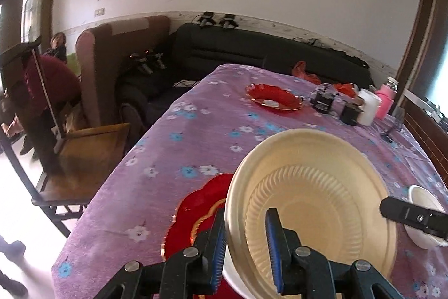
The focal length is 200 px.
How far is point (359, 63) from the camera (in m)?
1.444
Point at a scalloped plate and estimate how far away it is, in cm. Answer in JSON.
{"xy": [198, 212], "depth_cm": 19.6}
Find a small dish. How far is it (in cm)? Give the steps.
Pixel: (273, 98)
Edge pixels: (246, 90), (302, 104)
Size in pixels = √((302 - 246)² + (104 - 90)²) = 58 px
Real size ≈ 15.7 cm
Distance = focal length · real size / size in pixels = 200 · 15.7 / 58 = 54.1 cm
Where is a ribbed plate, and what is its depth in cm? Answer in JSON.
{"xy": [316, 212], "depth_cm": 16.0}
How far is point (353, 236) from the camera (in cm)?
15.0
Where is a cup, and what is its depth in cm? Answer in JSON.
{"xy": [369, 107], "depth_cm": 53.7}
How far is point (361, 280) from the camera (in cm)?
5.6
